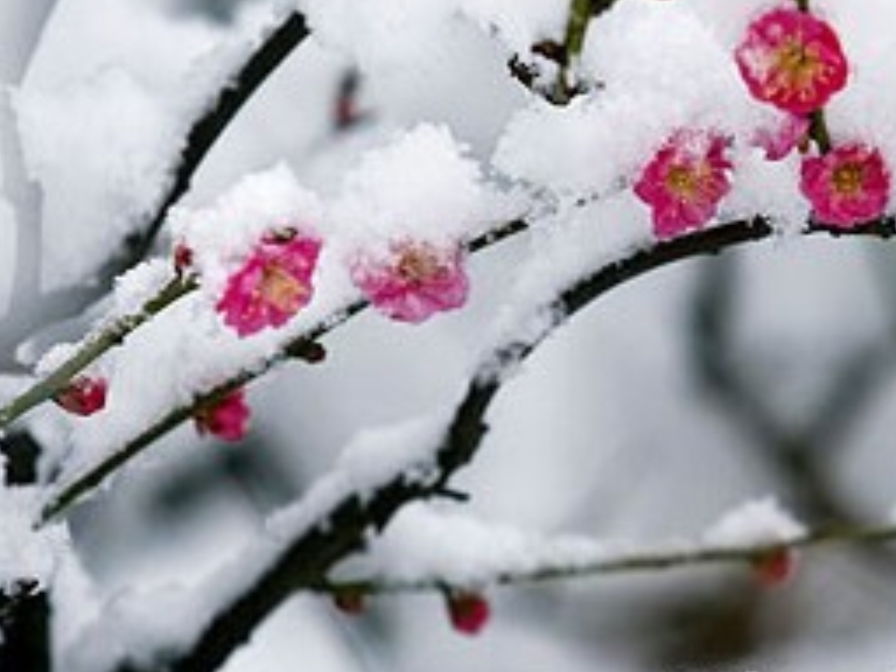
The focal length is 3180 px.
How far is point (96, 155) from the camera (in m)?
0.772
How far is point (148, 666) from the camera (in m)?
0.771
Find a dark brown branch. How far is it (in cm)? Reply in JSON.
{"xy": [362, 523], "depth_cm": 73.6}
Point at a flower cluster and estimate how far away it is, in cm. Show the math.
Position in the image: (799, 103)
Edge pixels: (652, 222), (848, 75)
Apparent size = √((848 − 652)² + (222 − 75)²) = 245 px
Actual size ≈ 4.6 cm
Depth = focal length × actual size ÷ apparent size = 3180 × 4.6 ÷ 245 = 59.7 cm
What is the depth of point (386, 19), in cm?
63.1
